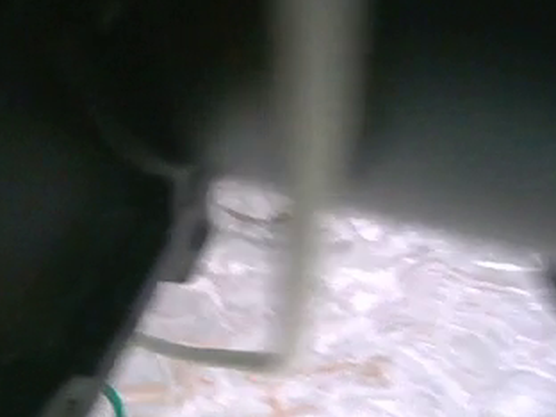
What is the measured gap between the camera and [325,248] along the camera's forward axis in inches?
12.84

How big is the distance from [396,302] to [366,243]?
0.031m

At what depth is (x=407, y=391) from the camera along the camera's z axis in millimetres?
309

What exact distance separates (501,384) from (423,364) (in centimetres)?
4.4

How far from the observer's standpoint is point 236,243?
308 mm

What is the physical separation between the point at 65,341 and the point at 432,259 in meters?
0.313

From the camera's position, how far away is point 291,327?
0.299m

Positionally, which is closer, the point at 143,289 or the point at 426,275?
the point at 143,289

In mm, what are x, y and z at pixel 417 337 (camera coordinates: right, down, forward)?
(65, 60, 324)

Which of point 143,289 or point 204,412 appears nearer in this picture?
point 143,289

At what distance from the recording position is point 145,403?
260 millimetres

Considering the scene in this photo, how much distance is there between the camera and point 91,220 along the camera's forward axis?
0.049 metres

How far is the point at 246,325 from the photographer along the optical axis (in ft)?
0.957

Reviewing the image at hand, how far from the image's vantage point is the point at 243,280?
0.987 feet

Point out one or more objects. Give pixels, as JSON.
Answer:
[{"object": "whitish cable", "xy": [289, 264]}]

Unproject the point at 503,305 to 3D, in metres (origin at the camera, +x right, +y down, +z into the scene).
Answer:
(0.112, 0.049, 0.353)

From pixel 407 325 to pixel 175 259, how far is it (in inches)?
10.97
